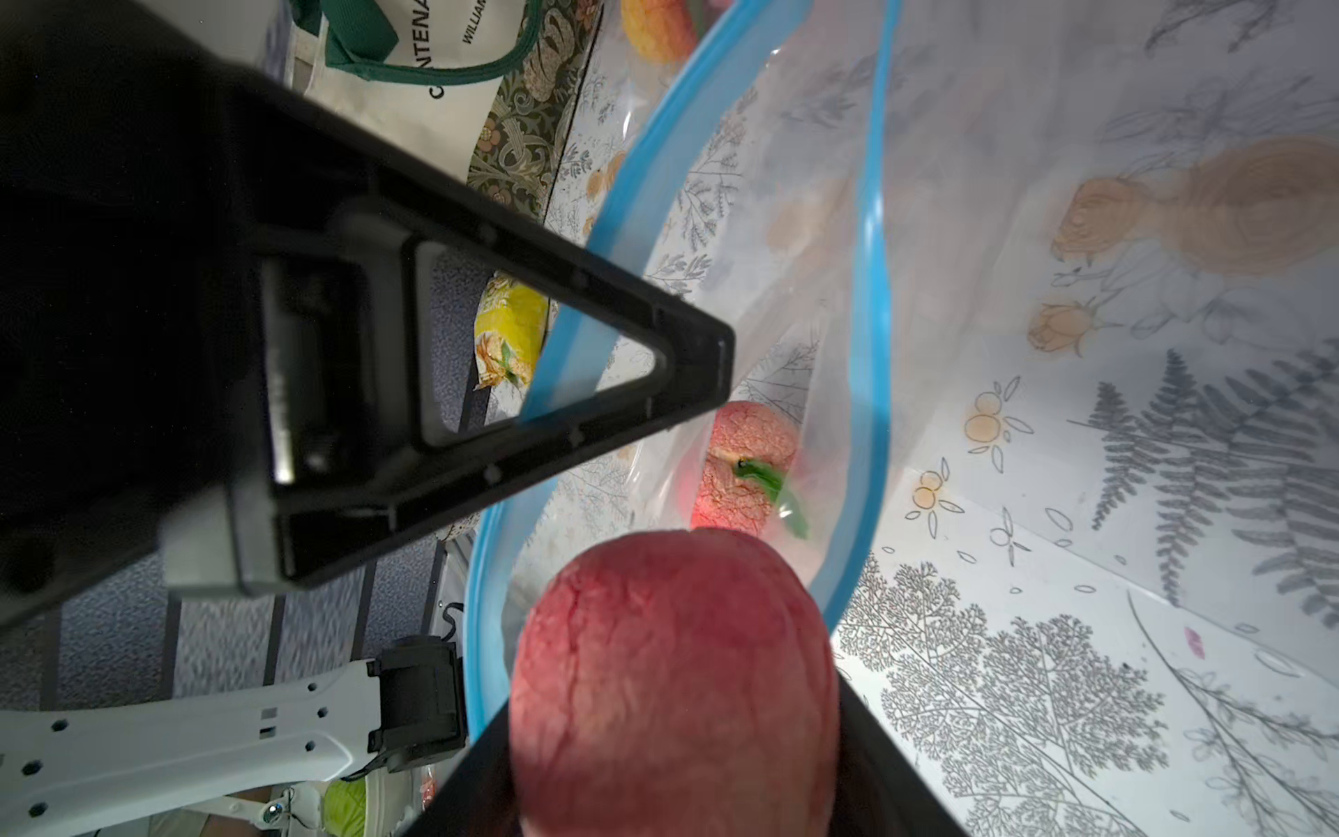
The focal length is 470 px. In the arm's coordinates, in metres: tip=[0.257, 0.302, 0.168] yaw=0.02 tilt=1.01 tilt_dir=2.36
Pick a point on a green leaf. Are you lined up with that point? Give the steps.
Green leaf: at (747, 472)
Where the gripper would land if it went straight down: (955, 602)
Error right in the image ~ -0.081 m
Error up in the image ~ 0.055 m
Image right, in the arm's axes = (cos(yaw), sin(yaw)) = (cos(0.02), sin(0.02)) = (1.000, 0.020)
Image up, in the arm's axes = (-sin(yaw), cos(yaw)) = (-0.020, 1.000)
Move = error right * image right + error up * image up = -0.081 * (1.000, 0.020) + 0.055 * (-0.020, 1.000) = (-0.082, 0.053) m
New position = tip + move = (0.257, 0.302) + (-0.082, 0.053) = (0.175, 0.355) m
Distance to move = sqrt((-0.082)**2 + 0.053**2) = 0.098 m
Lined up (within 0.02 m)? 0.098 >= 0.02, so no
